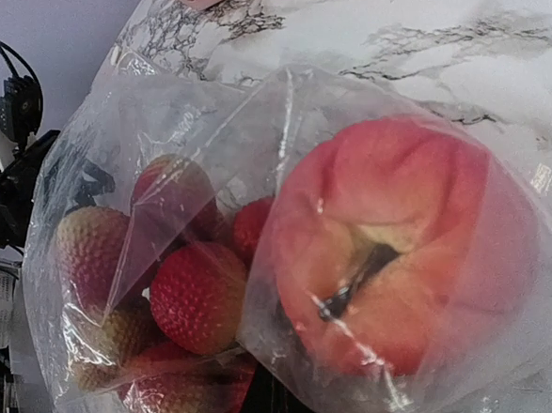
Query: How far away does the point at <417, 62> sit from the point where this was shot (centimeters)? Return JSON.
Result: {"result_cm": 12.6}
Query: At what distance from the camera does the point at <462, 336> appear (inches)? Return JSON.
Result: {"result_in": 3.1}
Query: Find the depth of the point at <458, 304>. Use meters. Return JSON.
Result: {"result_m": 0.079}
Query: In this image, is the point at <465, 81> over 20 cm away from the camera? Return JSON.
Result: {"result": false}
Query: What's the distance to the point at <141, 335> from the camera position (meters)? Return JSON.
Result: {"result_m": 0.111}
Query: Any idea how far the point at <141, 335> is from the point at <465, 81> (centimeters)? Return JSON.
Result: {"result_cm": 16.5}
